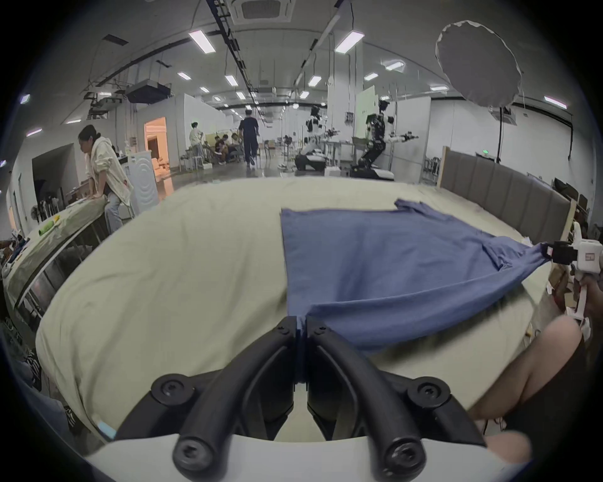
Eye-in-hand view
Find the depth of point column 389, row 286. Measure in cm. It's about 25.2 cm away.
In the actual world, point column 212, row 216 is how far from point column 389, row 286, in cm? About 50.4 cm.
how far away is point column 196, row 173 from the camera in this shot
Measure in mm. Close to 4562 mm.
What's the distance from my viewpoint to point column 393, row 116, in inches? 108.8 in from the camera.
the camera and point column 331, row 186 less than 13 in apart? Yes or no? no
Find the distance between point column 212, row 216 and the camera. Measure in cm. Depth: 50.2 cm.
